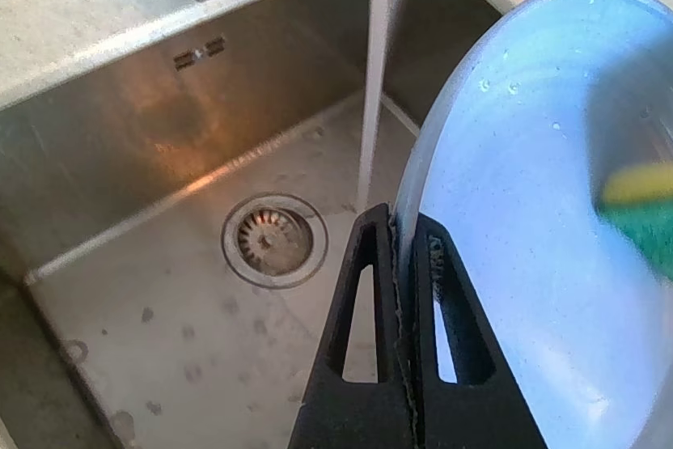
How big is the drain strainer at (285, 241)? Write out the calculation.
Physical span ≈ 12.0 cm
Endpoints: (222, 241), (327, 241)
Apparent span = 327 − 222 = 105 px
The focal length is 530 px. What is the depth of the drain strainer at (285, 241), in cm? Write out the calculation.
Depth = focal length × physical span ÷ apparent span = 530 × 12.0 ÷ 105 = 60.6 cm
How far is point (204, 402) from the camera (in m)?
0.52
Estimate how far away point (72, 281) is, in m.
0.56
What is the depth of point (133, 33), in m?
0.43
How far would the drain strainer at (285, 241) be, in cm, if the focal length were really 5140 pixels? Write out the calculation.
Depth = focal length × physical span ÷ apparent span = 5140 × 12.0 ÷ 105 = 587.4 cm
